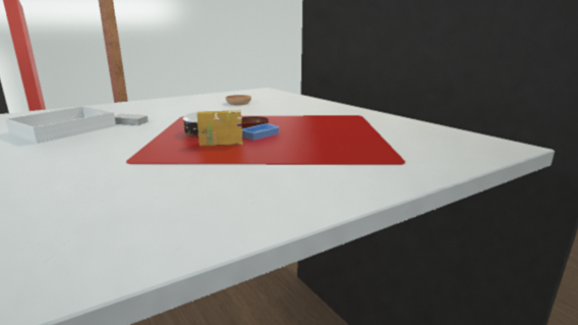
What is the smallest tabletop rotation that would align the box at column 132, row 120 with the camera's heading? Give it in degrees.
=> 76 degrees
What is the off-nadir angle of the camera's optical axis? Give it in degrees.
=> 70 degrees
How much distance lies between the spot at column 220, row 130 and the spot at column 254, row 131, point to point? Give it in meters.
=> 0.097 m
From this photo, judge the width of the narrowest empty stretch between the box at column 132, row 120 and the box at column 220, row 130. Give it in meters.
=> 0.221 m
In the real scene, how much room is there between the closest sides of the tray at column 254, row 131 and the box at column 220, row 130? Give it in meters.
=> 0.021 m
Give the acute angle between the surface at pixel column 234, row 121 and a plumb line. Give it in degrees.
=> 0 degrees
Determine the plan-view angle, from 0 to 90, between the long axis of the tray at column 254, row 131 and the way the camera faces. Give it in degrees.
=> 43 degrees
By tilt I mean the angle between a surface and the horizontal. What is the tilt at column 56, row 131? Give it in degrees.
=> 90 degrees
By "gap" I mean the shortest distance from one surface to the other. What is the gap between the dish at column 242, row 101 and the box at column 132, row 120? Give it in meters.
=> 0.250 m
